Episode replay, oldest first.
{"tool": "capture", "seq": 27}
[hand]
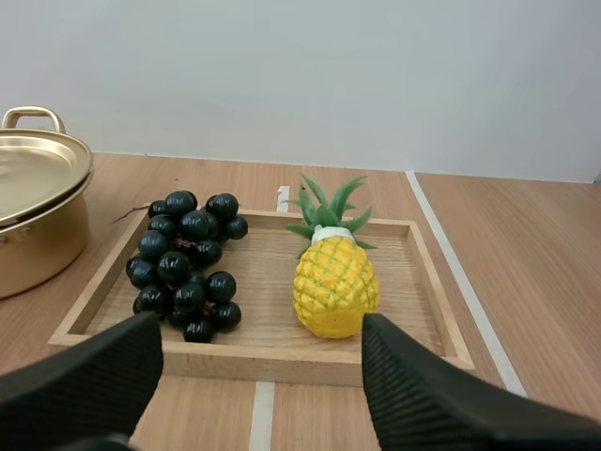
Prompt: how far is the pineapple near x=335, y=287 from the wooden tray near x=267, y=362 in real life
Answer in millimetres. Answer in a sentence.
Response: The distance is about 63 millimetres.

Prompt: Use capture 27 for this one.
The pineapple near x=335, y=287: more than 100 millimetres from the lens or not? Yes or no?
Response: yes

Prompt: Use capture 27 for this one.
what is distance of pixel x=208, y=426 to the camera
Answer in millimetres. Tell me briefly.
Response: Approximately 208 millimetres.

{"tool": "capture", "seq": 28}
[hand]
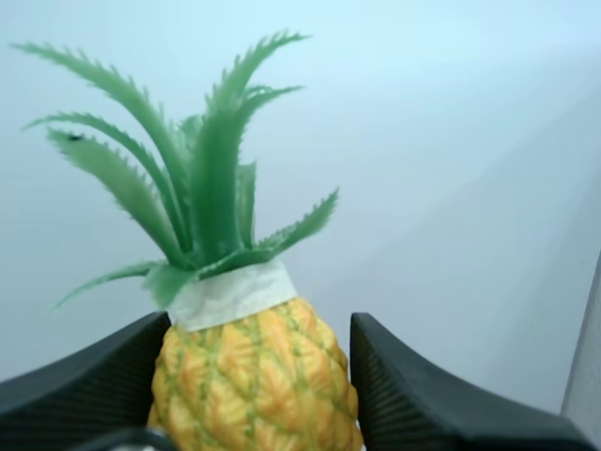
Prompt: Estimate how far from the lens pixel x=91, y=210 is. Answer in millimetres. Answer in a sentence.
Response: Its depth is about 293 millimetres.

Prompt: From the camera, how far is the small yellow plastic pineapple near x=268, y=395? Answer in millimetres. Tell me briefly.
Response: 84 millimetres.

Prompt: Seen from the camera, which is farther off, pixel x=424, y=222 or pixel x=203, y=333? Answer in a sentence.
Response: That would be pixel x=424, y=222.

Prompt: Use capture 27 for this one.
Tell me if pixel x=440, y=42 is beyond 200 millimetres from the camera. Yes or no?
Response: yes

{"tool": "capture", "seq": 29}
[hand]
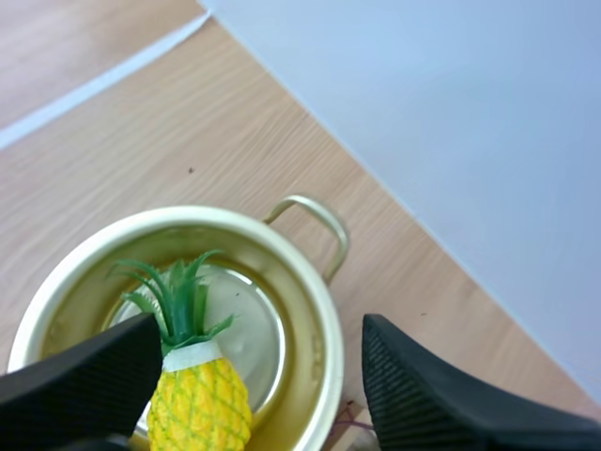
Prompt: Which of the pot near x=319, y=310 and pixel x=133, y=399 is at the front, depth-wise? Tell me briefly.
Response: pixel x=133, y=399

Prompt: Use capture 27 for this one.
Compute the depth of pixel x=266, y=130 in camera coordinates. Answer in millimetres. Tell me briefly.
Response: Looks like 462 millimetres.

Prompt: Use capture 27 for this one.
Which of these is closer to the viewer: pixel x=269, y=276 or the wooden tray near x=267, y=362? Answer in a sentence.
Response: The closer one is the wooden tray near x=267, y=362.

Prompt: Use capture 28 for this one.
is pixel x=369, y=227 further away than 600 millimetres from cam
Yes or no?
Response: no

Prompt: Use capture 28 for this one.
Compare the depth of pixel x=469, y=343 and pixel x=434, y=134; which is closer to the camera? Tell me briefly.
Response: Closer: pixel x=434, y=134

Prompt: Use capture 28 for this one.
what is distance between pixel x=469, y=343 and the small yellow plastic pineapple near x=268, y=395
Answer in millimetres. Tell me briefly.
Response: Close to 377 millimetres.

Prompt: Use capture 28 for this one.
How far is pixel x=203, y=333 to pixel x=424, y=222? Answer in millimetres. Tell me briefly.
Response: Looks like 293 millimetres.

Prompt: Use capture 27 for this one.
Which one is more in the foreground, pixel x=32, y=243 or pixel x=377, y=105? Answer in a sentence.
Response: Pixel x=32, y=243 is closer.

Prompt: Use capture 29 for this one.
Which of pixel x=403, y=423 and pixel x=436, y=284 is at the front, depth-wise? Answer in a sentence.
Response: The closer one is pixel x=403, y=423.

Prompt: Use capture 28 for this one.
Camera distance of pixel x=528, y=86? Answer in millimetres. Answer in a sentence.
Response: Pixel x=528, y=86 sits about 329 millimetres away.

